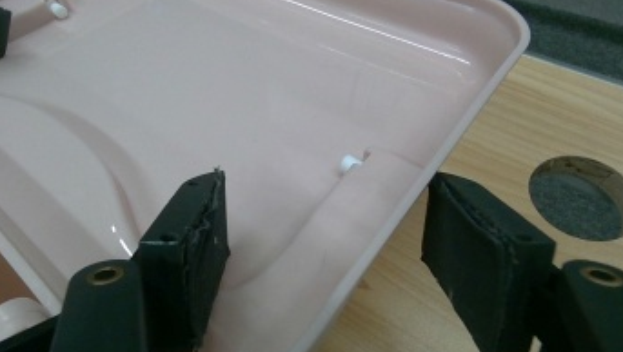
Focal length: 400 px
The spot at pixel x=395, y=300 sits 18.7 centimeters from the camera.
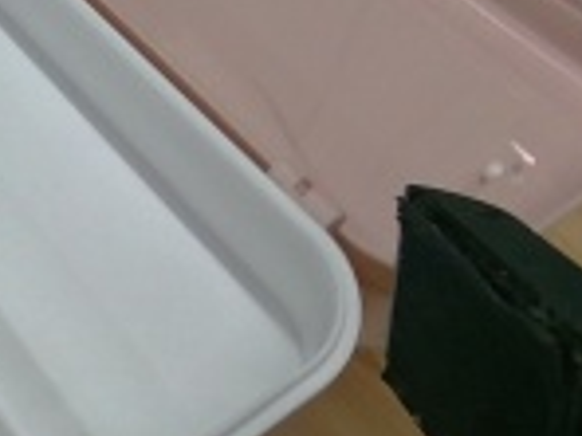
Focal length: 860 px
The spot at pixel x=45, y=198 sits 21.0 centimeters from the camera.
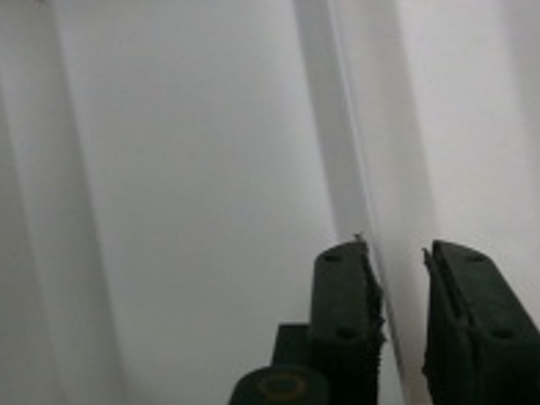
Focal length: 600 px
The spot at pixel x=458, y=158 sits 10.9 centimeters from the camera.
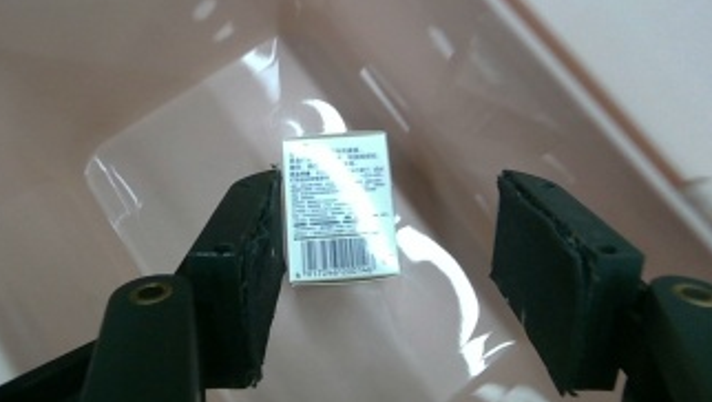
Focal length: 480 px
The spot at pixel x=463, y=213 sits 24.1 centimeters from the camera.
